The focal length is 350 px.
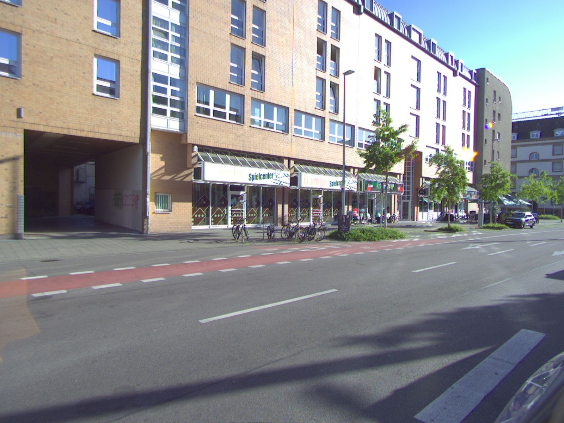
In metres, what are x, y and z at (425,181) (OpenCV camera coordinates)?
(15.31, -3.10, 38.70)

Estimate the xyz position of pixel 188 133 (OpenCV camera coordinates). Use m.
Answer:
(-5.06, -4.07, 18.49)

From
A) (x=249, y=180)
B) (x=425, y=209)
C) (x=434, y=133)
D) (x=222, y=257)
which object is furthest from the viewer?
(x=425, y=209)

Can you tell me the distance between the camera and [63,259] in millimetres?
9830

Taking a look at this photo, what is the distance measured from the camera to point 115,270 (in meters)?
8.24

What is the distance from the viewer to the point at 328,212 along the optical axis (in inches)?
1119

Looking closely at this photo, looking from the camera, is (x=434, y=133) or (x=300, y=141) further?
(x=434, y=133)

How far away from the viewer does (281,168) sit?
900 inches

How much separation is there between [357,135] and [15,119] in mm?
23589

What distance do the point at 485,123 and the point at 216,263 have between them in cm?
5033

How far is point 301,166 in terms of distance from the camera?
81.8 feet

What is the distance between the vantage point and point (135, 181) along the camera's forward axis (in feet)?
57.8

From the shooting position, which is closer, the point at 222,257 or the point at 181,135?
the point at 222,257

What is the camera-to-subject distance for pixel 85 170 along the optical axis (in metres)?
35.1

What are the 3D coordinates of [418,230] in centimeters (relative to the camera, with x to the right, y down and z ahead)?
(988, 129, 2631)

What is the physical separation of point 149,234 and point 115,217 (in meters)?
4.71

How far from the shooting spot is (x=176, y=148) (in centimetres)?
1877

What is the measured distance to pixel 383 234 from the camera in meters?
19.8

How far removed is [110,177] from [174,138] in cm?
526

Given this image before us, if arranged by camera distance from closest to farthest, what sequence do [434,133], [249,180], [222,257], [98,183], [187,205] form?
1. [222,257]
2. [187,205]
3. [249,180]
4. [98,183]
5. [434,133]

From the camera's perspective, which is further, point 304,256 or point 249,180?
point 249,180

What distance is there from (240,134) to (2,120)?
1169cm

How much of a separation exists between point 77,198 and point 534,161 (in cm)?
8276
